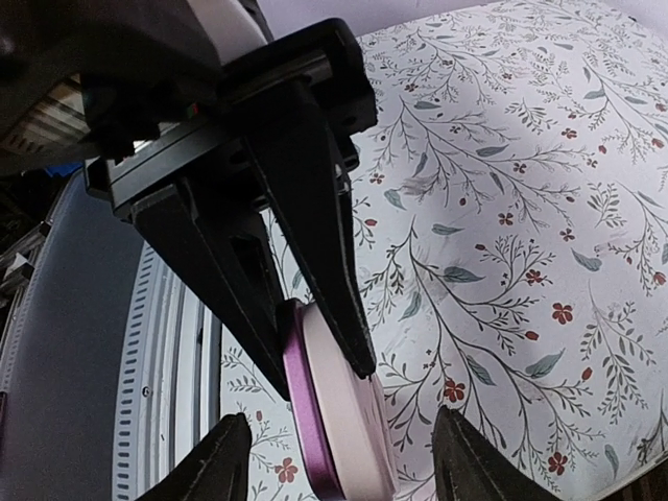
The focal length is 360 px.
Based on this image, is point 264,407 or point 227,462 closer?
point 227,462

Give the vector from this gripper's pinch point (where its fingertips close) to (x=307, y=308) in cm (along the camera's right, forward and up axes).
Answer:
(-1.0, 1.9, 3.3)

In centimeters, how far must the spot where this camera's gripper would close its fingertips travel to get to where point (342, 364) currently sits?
2.0

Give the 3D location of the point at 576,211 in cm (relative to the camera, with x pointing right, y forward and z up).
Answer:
(20.3, 25.2, 3.1)

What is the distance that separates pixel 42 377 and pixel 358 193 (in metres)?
0.502

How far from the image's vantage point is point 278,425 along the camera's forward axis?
24.2cm

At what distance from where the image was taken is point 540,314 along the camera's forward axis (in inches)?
8.74

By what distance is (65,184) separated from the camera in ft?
2.382

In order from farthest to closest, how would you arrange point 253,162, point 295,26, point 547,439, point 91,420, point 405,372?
1. point 295,26
2. point 91,420
3. point 405,372
4. point 547,439
5. point 253,162

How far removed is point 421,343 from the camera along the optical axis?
244 mm

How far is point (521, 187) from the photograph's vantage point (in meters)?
0.284

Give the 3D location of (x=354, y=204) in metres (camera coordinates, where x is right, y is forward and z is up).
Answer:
(0.018, 0.340, 0.042)

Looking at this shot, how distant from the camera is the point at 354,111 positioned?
12.1 centimetres

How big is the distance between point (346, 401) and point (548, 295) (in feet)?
0.673

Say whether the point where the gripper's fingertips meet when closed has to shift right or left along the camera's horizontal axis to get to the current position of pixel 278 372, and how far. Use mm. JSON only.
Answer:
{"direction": "left", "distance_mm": 19}

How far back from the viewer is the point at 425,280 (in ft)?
0.886

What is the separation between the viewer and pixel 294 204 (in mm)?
92

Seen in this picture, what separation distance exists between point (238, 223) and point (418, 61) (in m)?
0.442

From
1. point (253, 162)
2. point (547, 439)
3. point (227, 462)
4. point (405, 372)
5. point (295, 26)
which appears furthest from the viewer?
point (295, 26)

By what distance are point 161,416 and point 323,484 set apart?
268 mm

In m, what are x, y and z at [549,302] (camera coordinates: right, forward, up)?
(0.155, 0.224, -0.039)

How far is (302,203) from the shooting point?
92mm

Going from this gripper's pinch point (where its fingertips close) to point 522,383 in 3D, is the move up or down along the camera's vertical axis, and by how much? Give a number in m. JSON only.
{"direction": "down", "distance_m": 0.037}

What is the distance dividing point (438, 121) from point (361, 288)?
8.33 inches

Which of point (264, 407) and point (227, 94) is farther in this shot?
point (264, 407)

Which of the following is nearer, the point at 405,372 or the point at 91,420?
the point at 405,372

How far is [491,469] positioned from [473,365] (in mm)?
175
